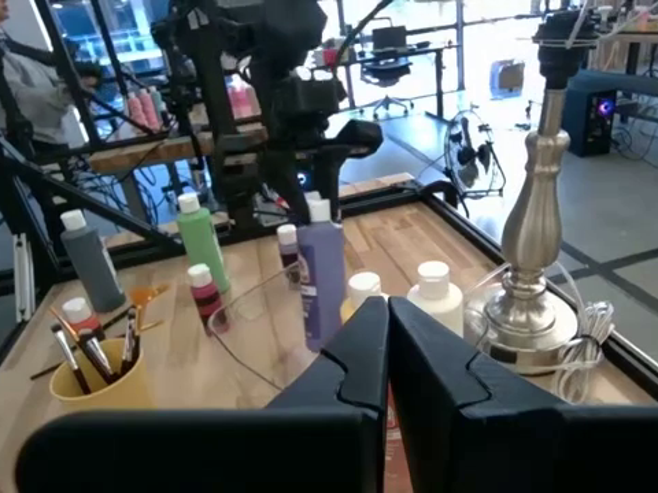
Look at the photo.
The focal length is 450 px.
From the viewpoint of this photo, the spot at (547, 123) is 38.6 centimeters away.
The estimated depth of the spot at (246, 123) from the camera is 181.0 centimeters.
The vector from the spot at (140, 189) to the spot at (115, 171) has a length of 12.2 centimeters.
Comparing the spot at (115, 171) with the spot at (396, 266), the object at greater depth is the spot at (115, 171).
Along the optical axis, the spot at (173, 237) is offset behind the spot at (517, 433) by 80.9 centimeters.
